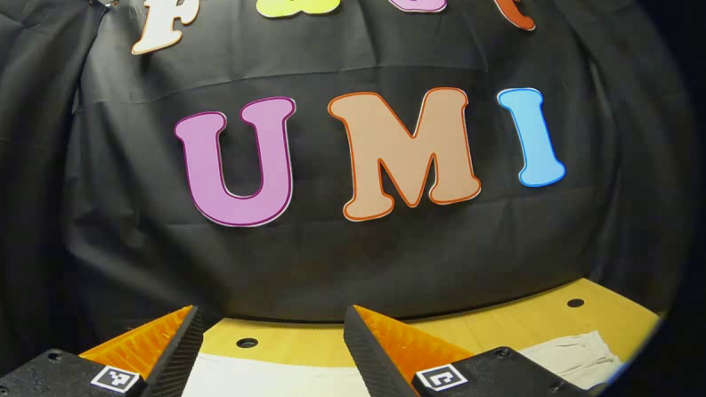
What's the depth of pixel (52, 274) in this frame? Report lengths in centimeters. 47.3
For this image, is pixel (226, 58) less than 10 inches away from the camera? no
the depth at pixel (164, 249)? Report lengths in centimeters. 65.3
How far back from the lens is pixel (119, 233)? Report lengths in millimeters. 604
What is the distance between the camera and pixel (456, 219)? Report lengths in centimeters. 66.0
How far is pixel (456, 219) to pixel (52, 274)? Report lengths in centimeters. 117.7
